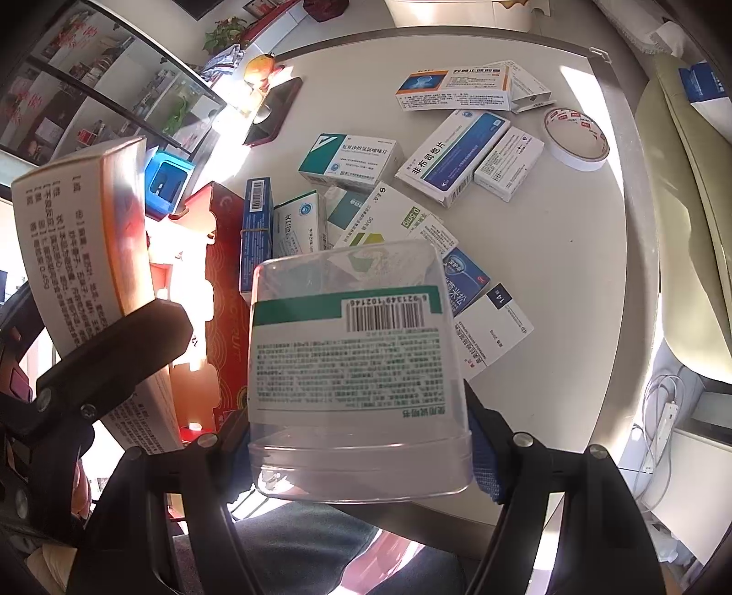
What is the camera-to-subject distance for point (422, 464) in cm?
8.1

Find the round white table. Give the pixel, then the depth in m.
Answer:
[572,256], 0.225 m

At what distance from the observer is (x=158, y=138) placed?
1.241m

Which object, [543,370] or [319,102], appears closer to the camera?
[543,370]

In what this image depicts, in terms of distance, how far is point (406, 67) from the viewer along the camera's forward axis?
353mm

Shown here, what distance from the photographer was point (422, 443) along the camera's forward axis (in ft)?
0.272

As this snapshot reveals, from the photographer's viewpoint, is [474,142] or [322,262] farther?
[474,142]

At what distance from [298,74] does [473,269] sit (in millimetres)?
581

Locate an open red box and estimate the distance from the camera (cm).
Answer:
(220,274), 29.0 cm

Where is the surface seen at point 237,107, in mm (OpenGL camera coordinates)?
(-253, 410, -428)

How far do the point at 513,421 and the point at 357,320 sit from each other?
0.719 ft

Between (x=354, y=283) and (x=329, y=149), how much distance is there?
0.294m

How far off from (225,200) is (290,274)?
28.0cm

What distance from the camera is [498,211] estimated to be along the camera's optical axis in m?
0.261

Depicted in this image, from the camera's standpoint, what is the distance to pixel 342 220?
0.305 metres

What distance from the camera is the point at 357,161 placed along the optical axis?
0.300 m

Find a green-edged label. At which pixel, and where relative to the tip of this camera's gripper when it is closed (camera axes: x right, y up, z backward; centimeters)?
(352,356), offset (-0.4, 2.1, 3.4)

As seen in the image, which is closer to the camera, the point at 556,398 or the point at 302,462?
the point at 302,462

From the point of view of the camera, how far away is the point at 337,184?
12.62 inches

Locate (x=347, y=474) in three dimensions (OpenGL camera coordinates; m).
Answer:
(-0.005, -0.054, -0.083)
